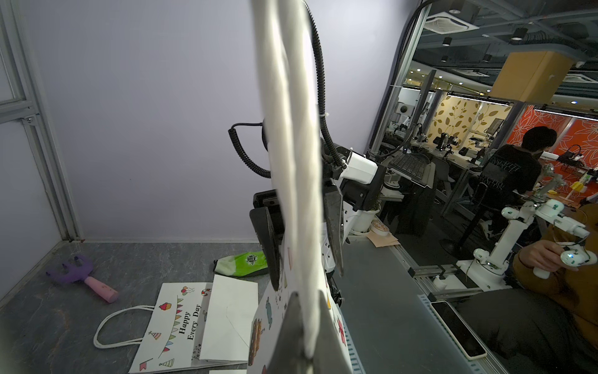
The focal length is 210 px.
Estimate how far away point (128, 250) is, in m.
0.68
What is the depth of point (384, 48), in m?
0.68
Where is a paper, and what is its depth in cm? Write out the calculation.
Location: (387, 240)
Edges: (367, 237), (398, 242)
Span in pixels = √((398 - 367)² + (242 - 237)²) = 31 px
Actual span ≈ 15.9 cm
Depth = focal length × actual span / span in pixels = 210 × 15.9 / 31 = 107.7 cm
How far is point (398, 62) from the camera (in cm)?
69.8
